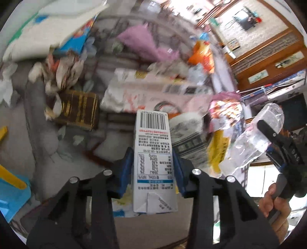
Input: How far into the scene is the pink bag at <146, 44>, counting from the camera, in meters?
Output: About 0.20 m.
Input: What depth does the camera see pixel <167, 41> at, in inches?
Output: About 11 in.
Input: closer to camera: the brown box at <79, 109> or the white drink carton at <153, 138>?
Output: The white drink carton.
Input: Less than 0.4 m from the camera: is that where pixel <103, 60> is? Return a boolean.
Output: True
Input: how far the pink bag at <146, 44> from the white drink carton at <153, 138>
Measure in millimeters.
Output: About 192 mm.
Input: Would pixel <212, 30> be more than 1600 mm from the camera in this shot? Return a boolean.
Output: True
